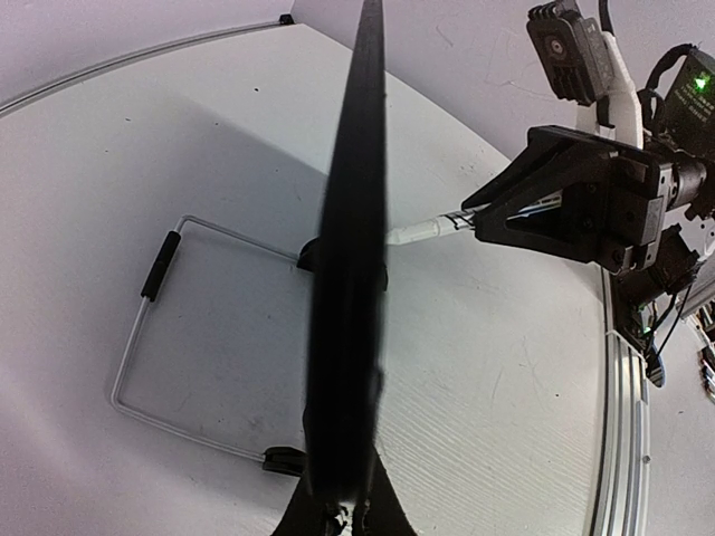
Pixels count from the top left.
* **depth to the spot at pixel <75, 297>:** 0.208m
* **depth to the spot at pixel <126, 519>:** 0.150m
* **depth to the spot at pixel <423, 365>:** 0.292m
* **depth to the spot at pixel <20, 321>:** 0.181m
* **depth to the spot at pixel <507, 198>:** 0.175m
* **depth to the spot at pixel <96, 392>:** 0.183m
